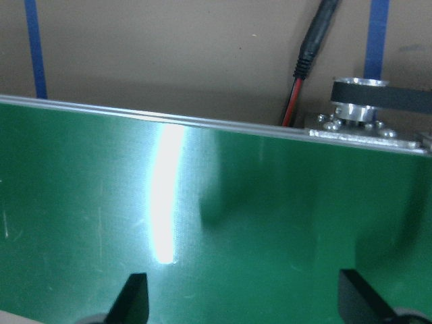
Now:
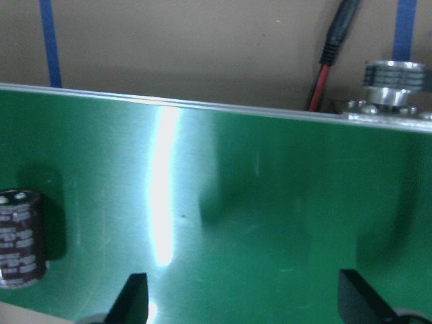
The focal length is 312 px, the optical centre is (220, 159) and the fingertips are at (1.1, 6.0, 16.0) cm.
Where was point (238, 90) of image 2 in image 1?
[215, 101]
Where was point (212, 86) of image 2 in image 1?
[190, 96]
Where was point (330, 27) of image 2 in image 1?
[303, 42]
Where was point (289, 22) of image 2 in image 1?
[265, 36]
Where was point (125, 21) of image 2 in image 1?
[109, 33]
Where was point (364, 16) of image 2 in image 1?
[337, 31]
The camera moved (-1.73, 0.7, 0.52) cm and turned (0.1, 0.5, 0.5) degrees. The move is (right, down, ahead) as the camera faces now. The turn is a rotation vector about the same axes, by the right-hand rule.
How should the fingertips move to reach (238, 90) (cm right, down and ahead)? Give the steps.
Same point in image 1: (215, 101)
Lens distortion: small
Corrected for the turn = (215, 101) rotated by (-0.1, -0.5, -0.5) degrees = (212, 102)
Parallax in x = 212 - 238 = -26 px
Pixels from centre = 212 - 220 = -8 px
Depth = (focal length * move right - pixels from centre * move ahead) / parallax = (312 * (-1.73) - (-8) * 0.52) / (-26) = (-539.76 - (-4.16)) / (-26) = -535.6 / (-26) = 20.6 cm
Right of the camera = (x - centre x) * depth / focal length = (238 - 220) * 20.6 / 312 = 1.2 cm
Down from the camera = (y - centre y) * depth / focal length = (90 - 159) * 20.6 / 312 = -4.6 cm
From the fingertips = (right, down, depth) - fingertips = (1.2, -4.6, 20.6) - (1.1, 6.0, 16.0) = (0.1, -10.6, 4.6) cm
Between the fingers? no
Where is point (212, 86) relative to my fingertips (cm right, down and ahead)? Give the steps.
Same point in image 1: (190, 96)
Lens distortion: small
Corrected for the turn = (190, 96) rotated by (-0.1, -0.5, -0.5) degrees = (187, 97)
Parallax in x = 187 - 212 = -25 px
Pixels from centre = 187 - 220 = -33 px
Depth = (focal length * move right - pixels from centre * move ahead) / parallax = (312 * (-1.73) - (-33) * 0.52) / (-25) = (-539.76 - (-17.16)) / (-25) = -522.6 / (-25) = 20.9 cm
Right of the camera = (x - centre x) * depth / focal length = (212 - 220) * 20.9 / 312 = -0.5 cm
Down from the camera = (y - centre y) * depth / focal length = (86 - 159) * 20.9 / 312 = -4.9 cm
From the fingertips = (right, down, depth) - fingertips = (-0.5, -4.9, 20.9) - (1.1, 6.0, 16.0) = (-1.6, -10.9, 4.9) cm
Between the fingers? no
